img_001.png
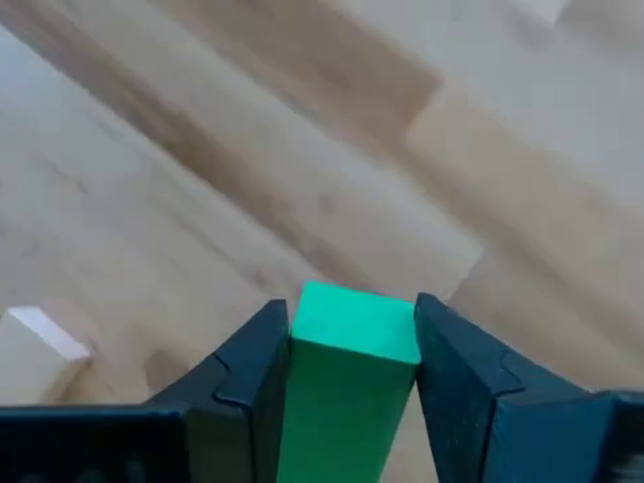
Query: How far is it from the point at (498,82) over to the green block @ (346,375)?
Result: approx. 12.9 cm
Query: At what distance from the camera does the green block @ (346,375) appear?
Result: approx. 9.8 cm
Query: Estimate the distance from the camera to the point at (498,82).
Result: approx. 16.7 cm
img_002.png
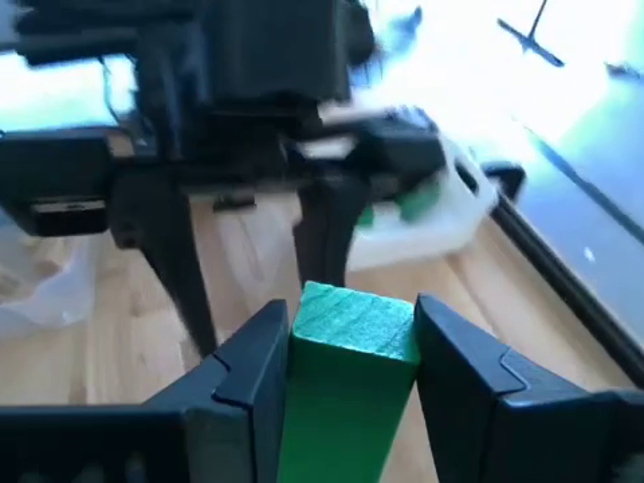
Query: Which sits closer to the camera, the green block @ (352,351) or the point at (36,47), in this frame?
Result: the green block @ (352,351)
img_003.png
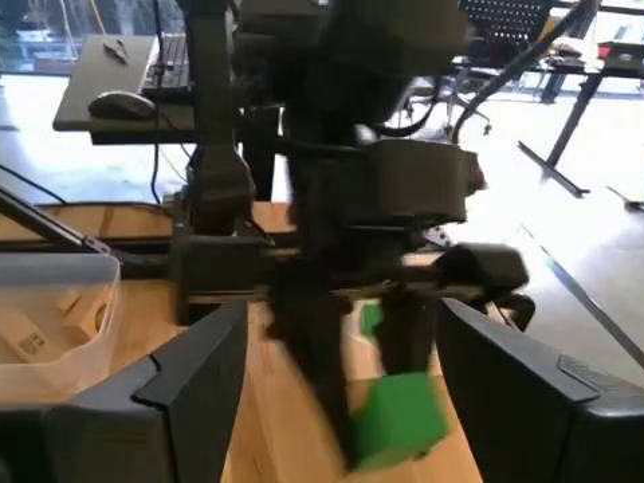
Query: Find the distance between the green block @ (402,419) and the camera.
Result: approx. 17.4 cm
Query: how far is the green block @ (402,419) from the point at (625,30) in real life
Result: approx. 451.0 cm
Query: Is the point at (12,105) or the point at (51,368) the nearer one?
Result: the point at (51,368)
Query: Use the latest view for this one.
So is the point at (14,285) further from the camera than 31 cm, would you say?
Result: yes
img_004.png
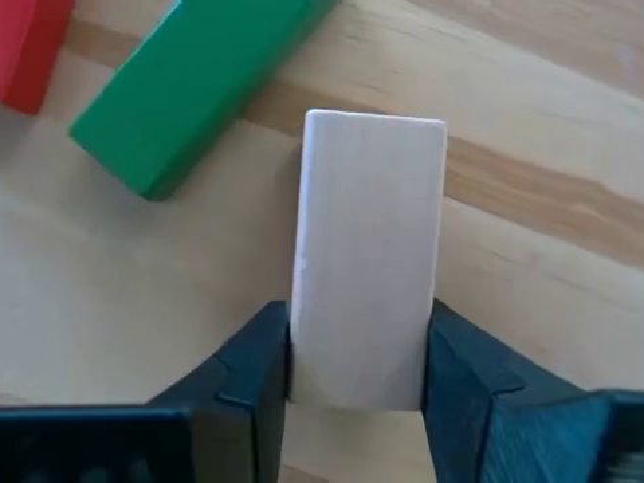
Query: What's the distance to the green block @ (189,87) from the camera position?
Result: approx. 10.1 cm
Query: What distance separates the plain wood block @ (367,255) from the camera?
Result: approx. 8.9 cm
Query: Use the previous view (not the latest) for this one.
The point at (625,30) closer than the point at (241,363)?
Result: no
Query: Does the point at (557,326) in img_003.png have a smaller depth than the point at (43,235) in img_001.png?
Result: no
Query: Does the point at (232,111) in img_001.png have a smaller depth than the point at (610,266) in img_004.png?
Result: no
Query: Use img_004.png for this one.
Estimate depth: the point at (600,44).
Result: approx. 12.2 cm
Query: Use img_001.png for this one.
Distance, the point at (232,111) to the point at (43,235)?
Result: approx. 8.9 cm
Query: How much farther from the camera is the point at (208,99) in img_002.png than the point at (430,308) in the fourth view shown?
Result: 4.5 cm
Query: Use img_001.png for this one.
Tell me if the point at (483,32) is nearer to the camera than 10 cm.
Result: no
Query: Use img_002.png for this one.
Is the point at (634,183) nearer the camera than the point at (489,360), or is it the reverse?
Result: the point at (489,360)
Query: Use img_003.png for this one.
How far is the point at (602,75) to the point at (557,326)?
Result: approx. 149.6 cm
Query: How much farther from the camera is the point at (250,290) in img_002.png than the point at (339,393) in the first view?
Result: 37.5 cm
